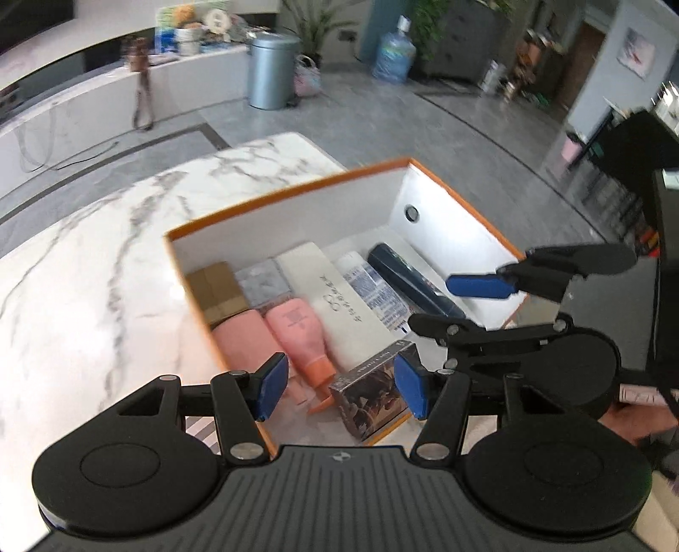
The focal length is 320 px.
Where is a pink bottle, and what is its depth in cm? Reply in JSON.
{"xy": [293, 321], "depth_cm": 28.2}
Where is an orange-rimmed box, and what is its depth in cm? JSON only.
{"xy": [357, 209], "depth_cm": 37.3}
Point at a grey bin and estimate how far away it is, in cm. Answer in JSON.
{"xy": [274, 52], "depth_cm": 119.3}
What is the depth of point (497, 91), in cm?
290.3
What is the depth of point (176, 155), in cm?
111.4
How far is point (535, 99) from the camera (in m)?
3.250
